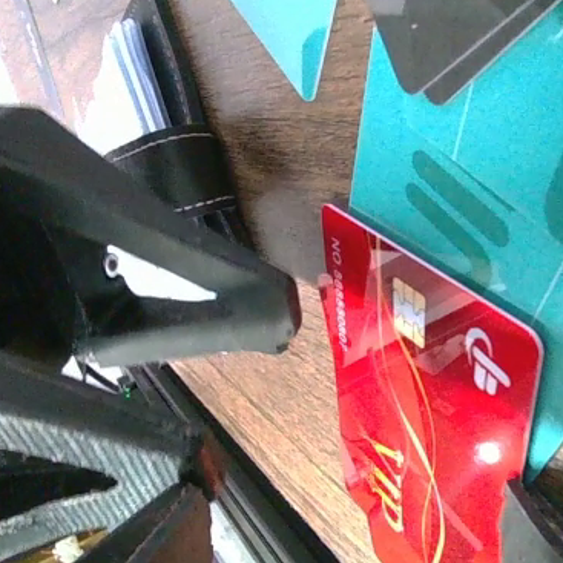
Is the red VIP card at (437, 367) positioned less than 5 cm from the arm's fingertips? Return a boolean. True
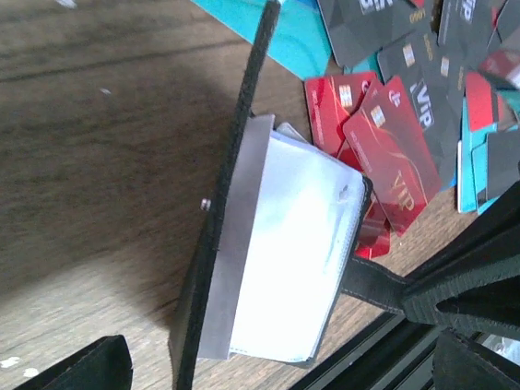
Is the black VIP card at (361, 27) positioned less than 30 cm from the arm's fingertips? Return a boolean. True
